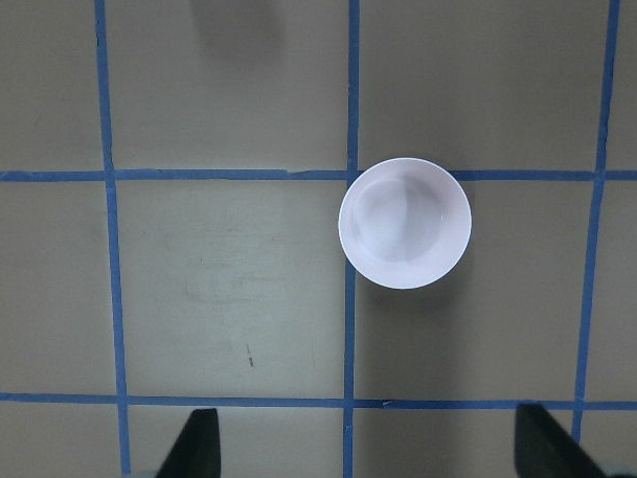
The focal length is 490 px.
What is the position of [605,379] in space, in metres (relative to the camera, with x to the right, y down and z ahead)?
(0.295, 0.144, 0.495)

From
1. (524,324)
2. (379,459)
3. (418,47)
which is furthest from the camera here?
(379,459)

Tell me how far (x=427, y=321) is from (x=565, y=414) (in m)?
0.178

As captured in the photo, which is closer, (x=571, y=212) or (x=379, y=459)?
(x=571, y=212)

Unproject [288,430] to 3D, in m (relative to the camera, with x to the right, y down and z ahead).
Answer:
(-0.032, 0.204, 0.522)

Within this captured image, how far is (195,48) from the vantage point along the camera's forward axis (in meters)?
0.460

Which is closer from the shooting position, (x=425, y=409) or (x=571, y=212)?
(x=571, y=212)

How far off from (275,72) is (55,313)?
13.08 inches

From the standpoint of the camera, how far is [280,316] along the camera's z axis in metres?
0.501

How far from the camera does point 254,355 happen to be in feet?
1.672

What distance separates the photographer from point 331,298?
19.50 inches

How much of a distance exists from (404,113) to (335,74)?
2.92 inches

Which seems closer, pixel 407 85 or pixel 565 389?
pixel 407 85

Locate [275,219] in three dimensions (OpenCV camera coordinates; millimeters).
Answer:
(-42, -20, 484)

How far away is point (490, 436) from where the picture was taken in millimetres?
512

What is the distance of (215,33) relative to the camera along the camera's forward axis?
1.497ft

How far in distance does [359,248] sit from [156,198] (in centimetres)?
20.6

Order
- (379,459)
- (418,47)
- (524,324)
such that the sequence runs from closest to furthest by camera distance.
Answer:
(418,47)
(524,324)
(379,459)

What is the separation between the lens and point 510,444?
0.511 meters

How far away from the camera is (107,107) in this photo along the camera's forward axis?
473 mm

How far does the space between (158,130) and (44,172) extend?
0.402ft

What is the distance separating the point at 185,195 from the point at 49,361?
233 mm

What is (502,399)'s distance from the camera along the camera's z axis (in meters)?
0.504
